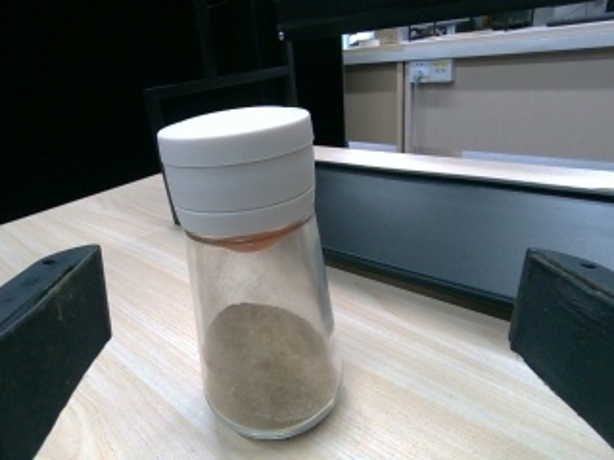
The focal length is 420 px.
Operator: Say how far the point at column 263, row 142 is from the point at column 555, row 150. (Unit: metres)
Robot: about 1.595 metres
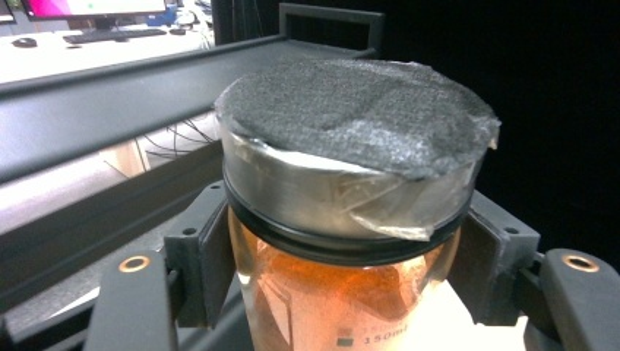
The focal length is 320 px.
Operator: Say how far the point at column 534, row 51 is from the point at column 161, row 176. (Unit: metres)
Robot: about 0.993 metres
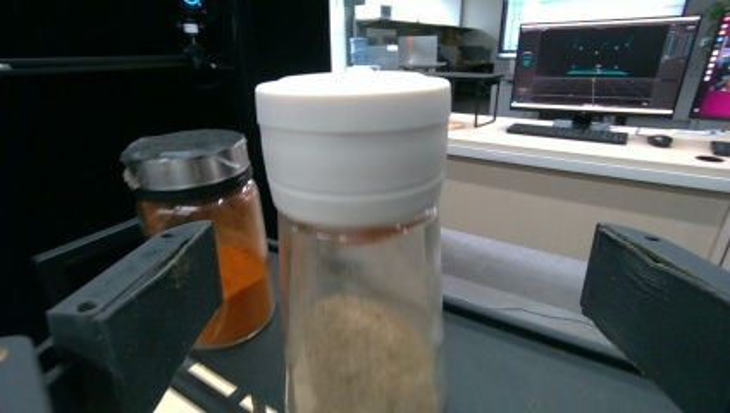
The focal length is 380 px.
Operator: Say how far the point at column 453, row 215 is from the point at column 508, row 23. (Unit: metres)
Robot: about 3.320 metres
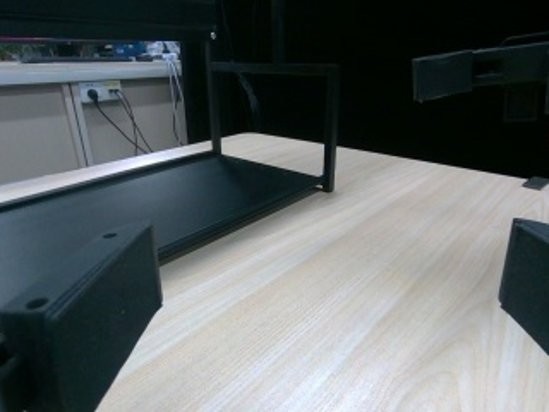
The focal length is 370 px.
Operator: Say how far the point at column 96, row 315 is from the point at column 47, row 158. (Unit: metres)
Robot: about 1.679 metres
